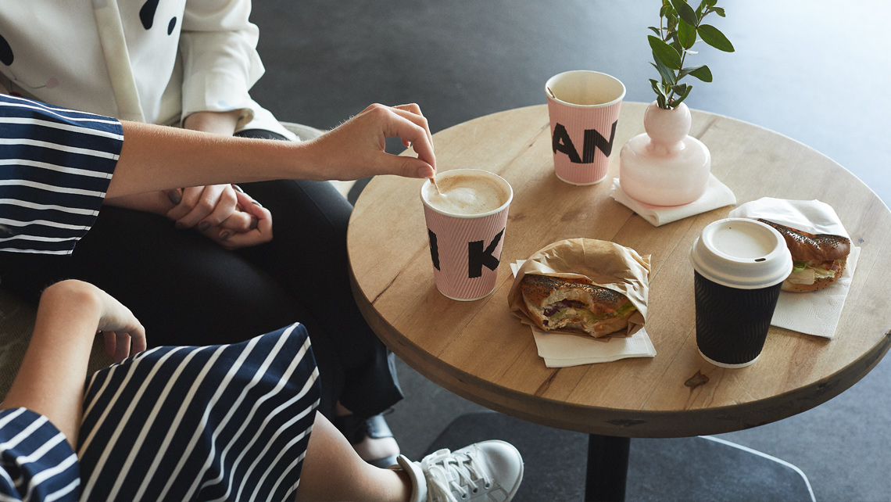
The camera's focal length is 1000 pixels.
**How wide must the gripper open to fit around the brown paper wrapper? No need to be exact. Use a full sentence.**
The brown paper wrapper is roughly 5 inches across.

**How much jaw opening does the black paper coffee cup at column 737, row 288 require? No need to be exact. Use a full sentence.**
The black paper coffee cup at column 737, row 288 has a width of 3 inches.

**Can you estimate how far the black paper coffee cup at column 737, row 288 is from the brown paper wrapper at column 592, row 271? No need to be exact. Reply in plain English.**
Straight-line distance, the brown paper wrapper at column 592, row 271 to the black paper coffee cup at column 737, row 288: 6 inches.

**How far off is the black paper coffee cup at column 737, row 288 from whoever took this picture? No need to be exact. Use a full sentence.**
From where the picture was taken, the black paper coffee cup at column 737, row 288 is about 34 inches away.

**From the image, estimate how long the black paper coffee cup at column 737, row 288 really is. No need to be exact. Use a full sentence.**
The maximum extent of the black paper coffee cup at column 737, row 288 is roughly 5 inches.

